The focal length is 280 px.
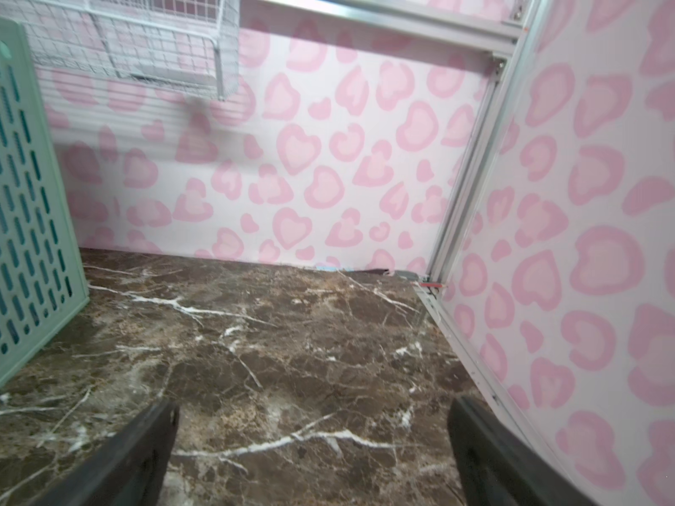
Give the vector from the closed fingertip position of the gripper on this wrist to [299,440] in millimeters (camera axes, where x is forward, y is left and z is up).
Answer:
(156, 26, -105)

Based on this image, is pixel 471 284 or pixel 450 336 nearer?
pixel 450 336

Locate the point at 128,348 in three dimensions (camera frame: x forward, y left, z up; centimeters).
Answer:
(28.7, 23.0, -9.8)

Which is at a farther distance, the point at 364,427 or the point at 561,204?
the point at 561,204

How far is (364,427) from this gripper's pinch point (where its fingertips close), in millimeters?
214

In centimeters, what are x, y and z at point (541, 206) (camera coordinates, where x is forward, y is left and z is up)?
(41.5, -27.1, 5.9)

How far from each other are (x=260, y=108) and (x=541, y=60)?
0.41 m

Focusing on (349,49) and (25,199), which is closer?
(25,199)

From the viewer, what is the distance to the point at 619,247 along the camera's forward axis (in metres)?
0.33

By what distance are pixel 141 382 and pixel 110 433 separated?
0.05 m

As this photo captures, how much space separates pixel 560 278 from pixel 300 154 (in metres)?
0.40

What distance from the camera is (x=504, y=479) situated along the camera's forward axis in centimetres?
7.4

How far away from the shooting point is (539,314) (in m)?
0.41

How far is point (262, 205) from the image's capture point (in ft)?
1.64

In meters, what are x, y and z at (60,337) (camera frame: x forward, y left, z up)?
(0.280, 0.304, -0.087)

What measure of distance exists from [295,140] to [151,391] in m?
0.38

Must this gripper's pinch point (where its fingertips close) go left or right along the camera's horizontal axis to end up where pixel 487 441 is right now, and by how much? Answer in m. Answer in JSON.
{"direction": "right", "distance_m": 0.049}

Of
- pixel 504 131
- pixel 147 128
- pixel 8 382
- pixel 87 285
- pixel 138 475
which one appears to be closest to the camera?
pixel 138 475

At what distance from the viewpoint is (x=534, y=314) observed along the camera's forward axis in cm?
41.2

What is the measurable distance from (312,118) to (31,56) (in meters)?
0.33

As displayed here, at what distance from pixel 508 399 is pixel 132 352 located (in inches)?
18.43

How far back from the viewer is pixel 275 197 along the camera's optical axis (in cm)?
49.7

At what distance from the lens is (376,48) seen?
43.9cm

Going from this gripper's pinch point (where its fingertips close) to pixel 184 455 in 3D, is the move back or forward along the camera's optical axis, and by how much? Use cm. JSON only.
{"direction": "forward", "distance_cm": 12.3}

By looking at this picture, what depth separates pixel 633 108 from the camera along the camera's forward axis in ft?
1.07

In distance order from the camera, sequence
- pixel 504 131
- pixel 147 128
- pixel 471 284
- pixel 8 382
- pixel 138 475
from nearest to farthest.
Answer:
pixel 138 475
pixel 8 382
pixel 147 128
pixel 504 131
pixel 471 284

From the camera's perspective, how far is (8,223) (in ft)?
0.72
